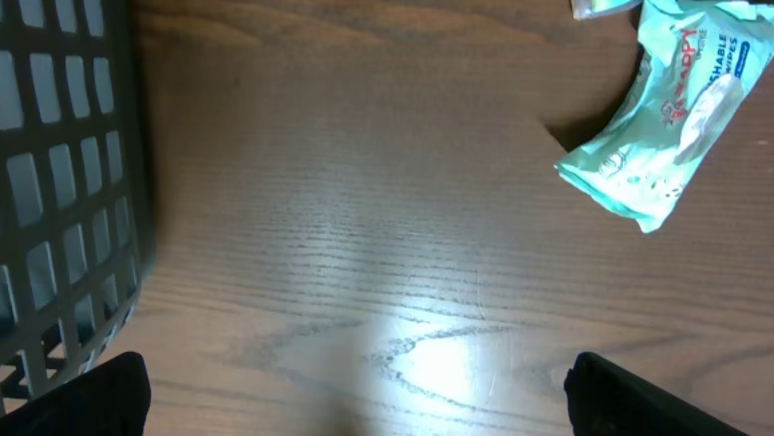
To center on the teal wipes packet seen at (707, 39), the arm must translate right.
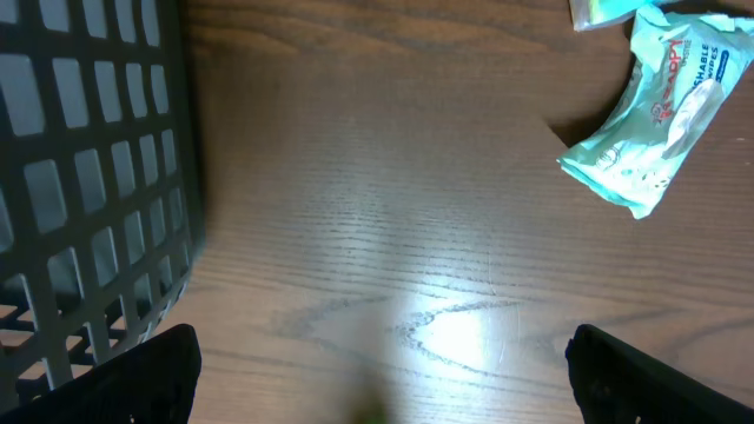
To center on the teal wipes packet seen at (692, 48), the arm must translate right.
